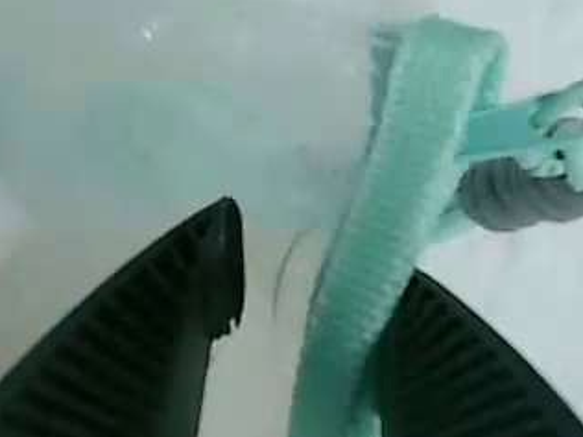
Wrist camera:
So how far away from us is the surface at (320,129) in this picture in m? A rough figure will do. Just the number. 0.17
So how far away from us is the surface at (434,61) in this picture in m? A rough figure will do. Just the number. 0.11
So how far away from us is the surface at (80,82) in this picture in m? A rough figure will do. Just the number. 0.17
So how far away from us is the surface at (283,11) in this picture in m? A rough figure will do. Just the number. 0.20
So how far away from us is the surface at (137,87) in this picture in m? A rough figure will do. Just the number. 0.17
